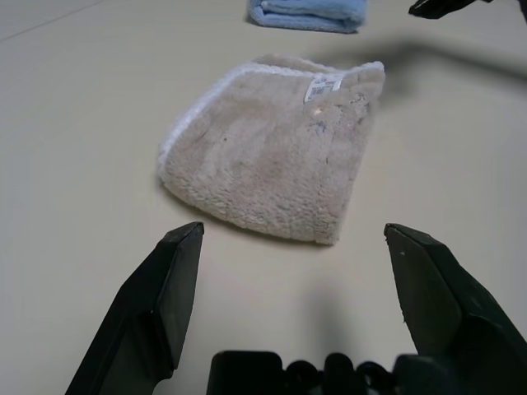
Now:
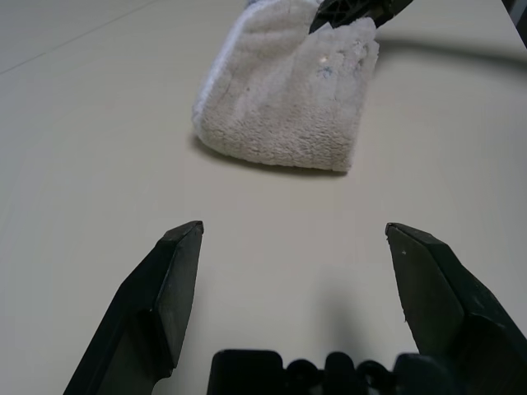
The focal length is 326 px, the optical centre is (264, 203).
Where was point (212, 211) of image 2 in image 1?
hidden
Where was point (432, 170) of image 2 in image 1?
hidden
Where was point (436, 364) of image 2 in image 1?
on the gripper
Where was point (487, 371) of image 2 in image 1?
on the gripper
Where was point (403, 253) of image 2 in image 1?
on the gripper
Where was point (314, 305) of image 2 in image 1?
out of view
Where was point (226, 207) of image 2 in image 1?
hidden
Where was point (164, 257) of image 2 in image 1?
on the gripper
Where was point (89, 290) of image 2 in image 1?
[5, 378]
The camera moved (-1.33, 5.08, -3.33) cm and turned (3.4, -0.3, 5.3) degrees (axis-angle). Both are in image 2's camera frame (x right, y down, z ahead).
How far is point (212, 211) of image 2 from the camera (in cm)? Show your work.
Match in image 1: hidden, so can't triangulate
Depth by eye ≈ 21.0 cm
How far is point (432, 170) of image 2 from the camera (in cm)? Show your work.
Match in image 1: hidden, so can't triangulate
Depth by eye ≈ 24.0 cm
